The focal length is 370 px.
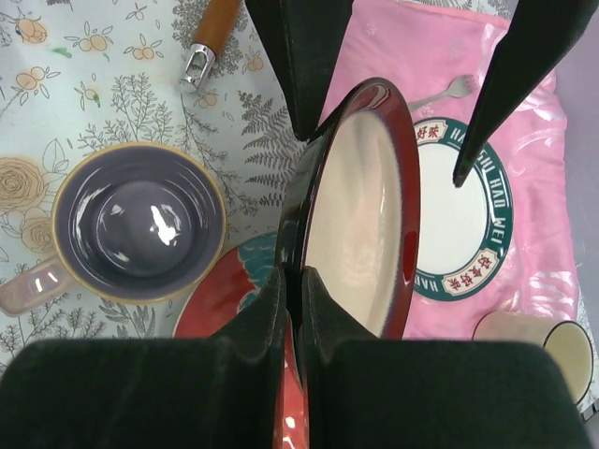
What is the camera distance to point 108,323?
28.5cm

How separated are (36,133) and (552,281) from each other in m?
0.571

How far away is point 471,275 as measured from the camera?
0.417 metres

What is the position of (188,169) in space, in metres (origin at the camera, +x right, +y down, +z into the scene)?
(-0.063, -0.033, 0.207)

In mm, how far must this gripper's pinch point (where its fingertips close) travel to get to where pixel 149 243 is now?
105

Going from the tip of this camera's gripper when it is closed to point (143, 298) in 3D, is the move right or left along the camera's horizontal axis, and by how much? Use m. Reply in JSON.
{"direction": "left", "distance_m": 0.080}

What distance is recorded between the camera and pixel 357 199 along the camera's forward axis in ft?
0.788

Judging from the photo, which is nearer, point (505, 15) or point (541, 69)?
point (541, 69)

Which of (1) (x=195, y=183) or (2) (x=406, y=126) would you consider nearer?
(1) (x=195, y=183)

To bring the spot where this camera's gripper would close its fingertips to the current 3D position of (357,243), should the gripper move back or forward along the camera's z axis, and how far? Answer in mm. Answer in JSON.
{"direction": "forward", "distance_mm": 98}

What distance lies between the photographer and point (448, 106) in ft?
1.395

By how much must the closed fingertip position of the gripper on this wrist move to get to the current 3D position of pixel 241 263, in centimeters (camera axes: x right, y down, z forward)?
(-4.8, 1.0, 15.8)

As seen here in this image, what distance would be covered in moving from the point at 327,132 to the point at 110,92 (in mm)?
220

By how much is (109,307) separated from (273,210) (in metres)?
0.158

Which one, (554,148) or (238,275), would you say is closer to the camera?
(238,275)

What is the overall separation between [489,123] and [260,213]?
0.225 metres

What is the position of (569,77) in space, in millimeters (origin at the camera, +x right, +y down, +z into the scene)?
(350, -197, 472)

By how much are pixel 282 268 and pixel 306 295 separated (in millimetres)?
32

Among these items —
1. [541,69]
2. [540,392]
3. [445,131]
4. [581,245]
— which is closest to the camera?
[540,392]

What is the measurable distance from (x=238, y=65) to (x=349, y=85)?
113 millimetres

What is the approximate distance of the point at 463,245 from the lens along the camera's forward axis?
42.3 centimetres

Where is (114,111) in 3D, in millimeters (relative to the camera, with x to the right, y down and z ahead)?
(-149, -94, 293)

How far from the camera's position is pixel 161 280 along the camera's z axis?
0.672 ft

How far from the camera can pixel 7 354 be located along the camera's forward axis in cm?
26.0

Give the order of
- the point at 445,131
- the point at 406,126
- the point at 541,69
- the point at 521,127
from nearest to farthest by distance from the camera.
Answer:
the point at 541,69 < the point at 406,126 < the point at 445,131 < the point at 521,127

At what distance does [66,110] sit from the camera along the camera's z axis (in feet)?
0.917

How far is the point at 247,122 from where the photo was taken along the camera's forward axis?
336mm
